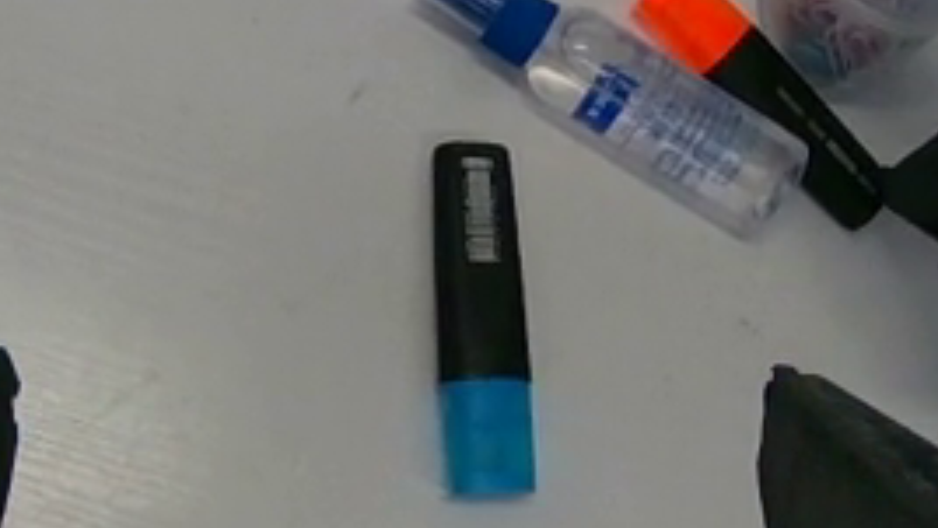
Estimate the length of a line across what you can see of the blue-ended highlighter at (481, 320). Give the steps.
True size ≈ 10.4 cm
Edges: (473, 143), (490, 499)
Size in pixels = √((490 − 473)² + (499 − 143)²) = 356 px
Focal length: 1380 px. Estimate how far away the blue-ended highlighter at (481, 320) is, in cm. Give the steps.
Distance = focal length × true size / size in pixels = 1380 × 10.4 / 356 = 40.3 cm
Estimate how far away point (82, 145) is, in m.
0.39
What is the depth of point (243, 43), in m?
0.41
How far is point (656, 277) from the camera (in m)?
0.43
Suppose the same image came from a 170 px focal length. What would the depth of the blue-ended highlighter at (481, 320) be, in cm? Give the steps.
Distance = focal length × true size / size in pixels = 170 × 10.4 / 356 = 5.0 cm
